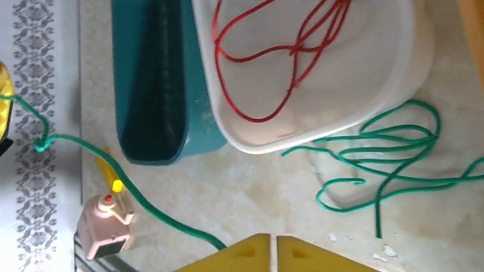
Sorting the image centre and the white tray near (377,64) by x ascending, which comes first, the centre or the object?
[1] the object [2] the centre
[2] the centre
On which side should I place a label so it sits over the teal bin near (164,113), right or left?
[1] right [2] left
[2] left
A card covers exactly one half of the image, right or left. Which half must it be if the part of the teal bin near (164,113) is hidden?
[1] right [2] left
[2] left
